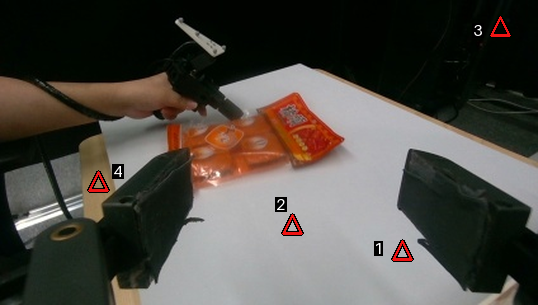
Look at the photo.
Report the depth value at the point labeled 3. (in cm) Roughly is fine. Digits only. 123
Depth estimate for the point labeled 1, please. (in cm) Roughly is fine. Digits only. 28
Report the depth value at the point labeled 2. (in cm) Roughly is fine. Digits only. 32
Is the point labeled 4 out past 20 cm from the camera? Yep.
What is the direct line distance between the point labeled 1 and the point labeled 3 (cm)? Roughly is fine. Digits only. 146
